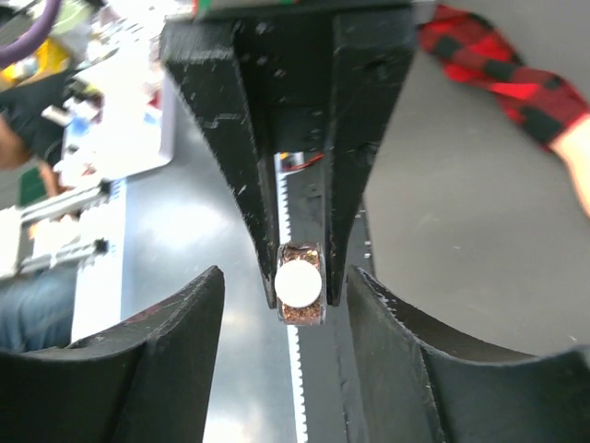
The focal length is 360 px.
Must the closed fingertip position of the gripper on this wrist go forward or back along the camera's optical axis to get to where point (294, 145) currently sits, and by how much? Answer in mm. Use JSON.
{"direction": "forward", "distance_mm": 22}

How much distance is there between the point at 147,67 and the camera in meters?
0.673

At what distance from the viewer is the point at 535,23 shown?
1.463 feet

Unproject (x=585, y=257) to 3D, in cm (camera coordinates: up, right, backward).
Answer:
(-3.4, 30.5, -37.4)

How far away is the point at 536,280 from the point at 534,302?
24 mm

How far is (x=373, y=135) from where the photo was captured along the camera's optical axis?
12.1 centimetres

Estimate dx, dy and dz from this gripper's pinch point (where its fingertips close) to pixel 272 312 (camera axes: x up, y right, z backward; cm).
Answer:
(-10.5, -2.9, -36.9)

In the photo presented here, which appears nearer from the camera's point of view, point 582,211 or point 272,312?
point 582,211

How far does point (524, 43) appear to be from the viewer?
44.7 cm

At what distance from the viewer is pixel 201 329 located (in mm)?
110

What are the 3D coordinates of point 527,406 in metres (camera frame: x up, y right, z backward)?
(-0.022, 0.028, -0.042)

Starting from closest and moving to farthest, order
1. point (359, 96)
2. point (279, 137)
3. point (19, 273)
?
point (359, 96) → point (279, 137) → point (19, 273)

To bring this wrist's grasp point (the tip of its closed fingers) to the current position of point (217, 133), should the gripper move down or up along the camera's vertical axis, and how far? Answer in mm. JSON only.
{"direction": "up", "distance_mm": 51}

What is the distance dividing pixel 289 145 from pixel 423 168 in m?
0.345

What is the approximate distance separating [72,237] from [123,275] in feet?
0.599

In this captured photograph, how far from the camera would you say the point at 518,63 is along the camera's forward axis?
1.411 ft

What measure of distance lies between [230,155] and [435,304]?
37.5cm

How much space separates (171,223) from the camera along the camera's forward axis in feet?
2.100

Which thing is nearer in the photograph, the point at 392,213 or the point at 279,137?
the point at 279,137

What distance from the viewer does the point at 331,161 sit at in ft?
0.423

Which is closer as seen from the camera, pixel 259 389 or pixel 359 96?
pixel 359 96

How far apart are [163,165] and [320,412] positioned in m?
0.502

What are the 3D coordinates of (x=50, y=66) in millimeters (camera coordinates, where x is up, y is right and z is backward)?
(952, -1478, -2157)

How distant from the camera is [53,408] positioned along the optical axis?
4.6cm

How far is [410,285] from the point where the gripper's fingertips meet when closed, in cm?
33.5

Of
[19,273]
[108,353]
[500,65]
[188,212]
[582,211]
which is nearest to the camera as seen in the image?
[108,353]

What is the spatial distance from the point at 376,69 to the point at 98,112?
2.630ft
